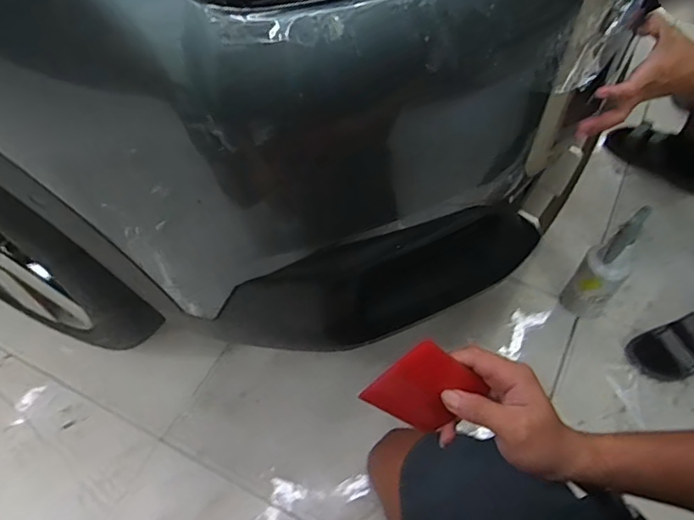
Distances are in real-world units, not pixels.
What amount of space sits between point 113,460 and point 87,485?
53 millimetres

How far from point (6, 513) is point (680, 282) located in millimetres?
1306

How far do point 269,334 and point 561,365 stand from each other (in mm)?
597

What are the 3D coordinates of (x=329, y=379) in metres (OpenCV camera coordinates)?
(-0.032, 0.225, 1.008)

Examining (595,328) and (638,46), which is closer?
(638,46)

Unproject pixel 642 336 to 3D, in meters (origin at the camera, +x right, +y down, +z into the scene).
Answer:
(0.545, 0.141, 0.954)

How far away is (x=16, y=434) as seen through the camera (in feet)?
3.275

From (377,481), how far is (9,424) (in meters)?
0.674

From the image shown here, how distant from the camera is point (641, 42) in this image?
0.573m

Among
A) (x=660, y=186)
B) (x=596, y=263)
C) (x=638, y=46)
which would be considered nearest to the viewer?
(x=638, y=46)

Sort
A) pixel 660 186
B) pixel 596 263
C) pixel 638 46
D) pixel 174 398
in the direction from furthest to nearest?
pixel 660 186 > pixel 174 398 > pixel 596 263 > pixel 638 46

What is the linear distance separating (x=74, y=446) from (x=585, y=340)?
0.954m

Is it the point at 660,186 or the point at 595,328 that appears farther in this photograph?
the point at 660,186

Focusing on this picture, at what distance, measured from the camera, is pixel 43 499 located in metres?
0.938

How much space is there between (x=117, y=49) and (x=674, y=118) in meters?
1.260

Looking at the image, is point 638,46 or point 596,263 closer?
point 638,46

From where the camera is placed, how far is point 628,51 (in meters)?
0.588

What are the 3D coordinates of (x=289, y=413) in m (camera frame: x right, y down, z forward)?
(-0.104, 0.283, 0.995)

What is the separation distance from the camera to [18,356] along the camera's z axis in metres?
1.077

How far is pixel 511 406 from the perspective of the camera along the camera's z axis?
433 mm

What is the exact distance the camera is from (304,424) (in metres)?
0.974

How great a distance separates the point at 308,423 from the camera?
0.974 m

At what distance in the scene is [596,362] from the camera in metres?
0.989
